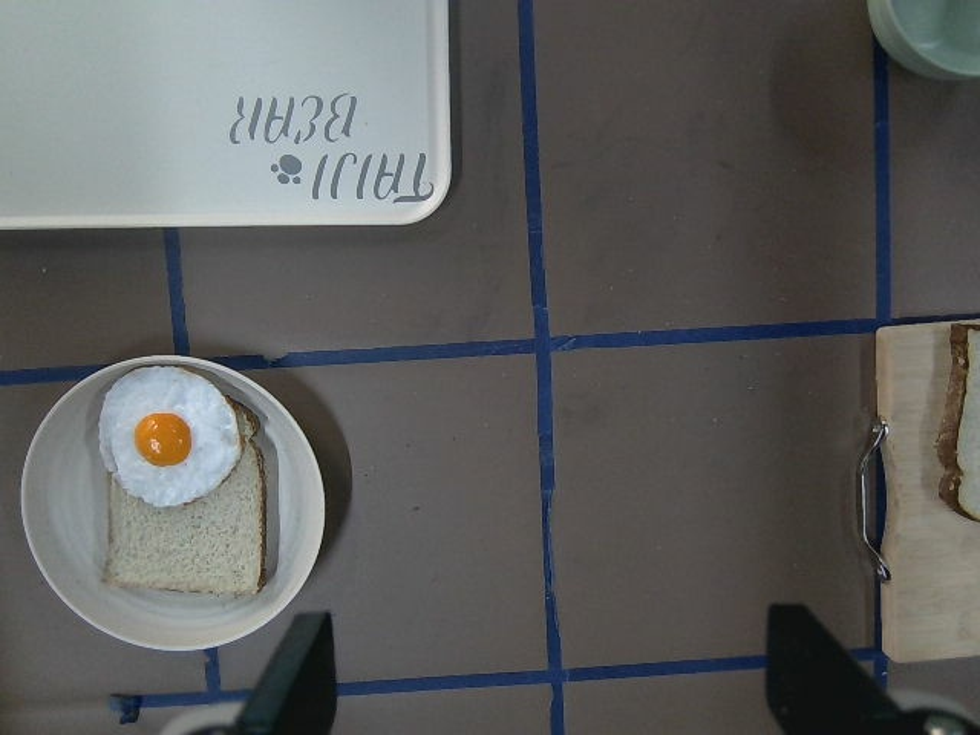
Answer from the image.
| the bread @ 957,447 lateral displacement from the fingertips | Right: 0.30 meters. |
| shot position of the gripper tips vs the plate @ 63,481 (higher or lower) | Lower. |
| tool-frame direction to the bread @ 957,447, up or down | Down. |
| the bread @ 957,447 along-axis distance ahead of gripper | 0.32 meters. |
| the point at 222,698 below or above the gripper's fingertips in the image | Below. |
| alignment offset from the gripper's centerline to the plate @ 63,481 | Left: 0.31 meters, then down: 0.06 meters. |
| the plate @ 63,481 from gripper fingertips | 0.44 meters. |
